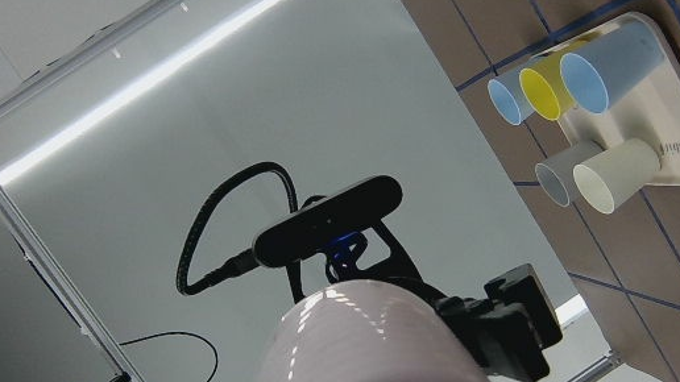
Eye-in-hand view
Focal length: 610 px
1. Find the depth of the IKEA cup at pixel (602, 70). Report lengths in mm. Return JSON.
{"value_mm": 631}
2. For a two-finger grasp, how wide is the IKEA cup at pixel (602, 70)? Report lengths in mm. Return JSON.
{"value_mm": 63}
